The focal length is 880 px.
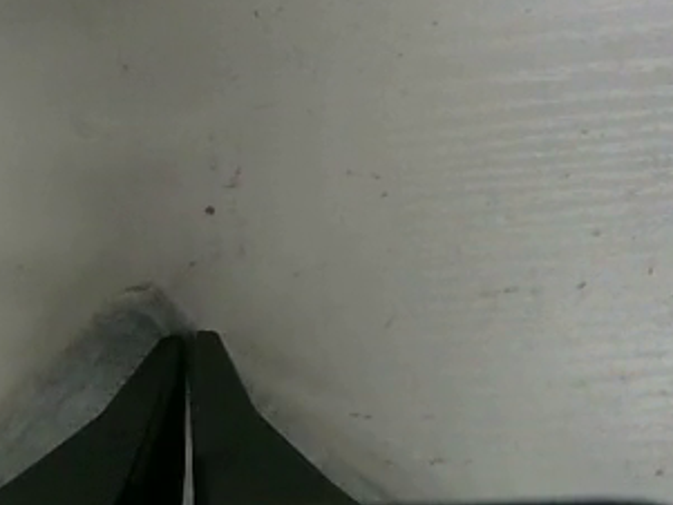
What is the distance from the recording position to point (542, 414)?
0.16 m

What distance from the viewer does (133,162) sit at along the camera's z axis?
144 millimetres

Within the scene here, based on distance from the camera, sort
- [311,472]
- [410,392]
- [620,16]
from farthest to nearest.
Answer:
[410,392] → [620,16] → [311,472]

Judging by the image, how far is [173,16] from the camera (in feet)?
0.45

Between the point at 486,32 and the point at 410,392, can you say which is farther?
the point at 410,392

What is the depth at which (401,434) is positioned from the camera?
0.16 m

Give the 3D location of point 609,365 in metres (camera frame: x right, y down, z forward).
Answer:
(0.045, 0.019, 0.153)

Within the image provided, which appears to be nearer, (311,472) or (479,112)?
(311,472)

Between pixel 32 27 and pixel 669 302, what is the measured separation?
0.368 feet

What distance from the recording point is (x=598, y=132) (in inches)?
5.52

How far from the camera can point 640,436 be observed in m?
0.16

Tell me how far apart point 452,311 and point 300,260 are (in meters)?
0.03

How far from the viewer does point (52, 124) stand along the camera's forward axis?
0.14 meters

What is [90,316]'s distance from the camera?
0.504 ft

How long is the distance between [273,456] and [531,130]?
0.237 feet

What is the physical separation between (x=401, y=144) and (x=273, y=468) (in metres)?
0.07

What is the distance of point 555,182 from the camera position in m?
0.14

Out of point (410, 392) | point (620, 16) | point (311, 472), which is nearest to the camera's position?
point (311, 472)

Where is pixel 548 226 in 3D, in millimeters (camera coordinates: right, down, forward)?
(33, -4, 145)

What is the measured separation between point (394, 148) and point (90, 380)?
6.9 centimetres

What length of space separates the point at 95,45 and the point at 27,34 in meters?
0.01

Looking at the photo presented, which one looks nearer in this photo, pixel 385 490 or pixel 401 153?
pixel 401 153

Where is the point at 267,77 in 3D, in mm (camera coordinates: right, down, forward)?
(-11, -28, 139)
